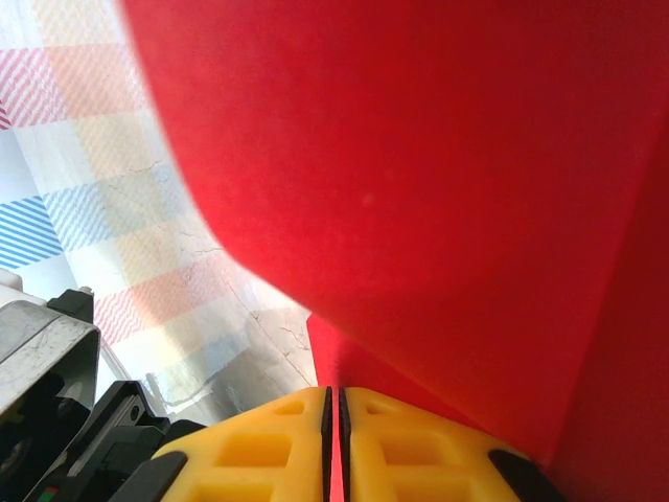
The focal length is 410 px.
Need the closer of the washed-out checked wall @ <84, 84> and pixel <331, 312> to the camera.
pixel <331, 312>
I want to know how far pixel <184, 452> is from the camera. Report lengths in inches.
2.5 inches
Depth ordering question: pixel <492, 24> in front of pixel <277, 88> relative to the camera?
yep
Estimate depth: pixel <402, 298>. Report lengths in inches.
2.8 inches
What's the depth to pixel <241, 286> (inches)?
4.9 inches
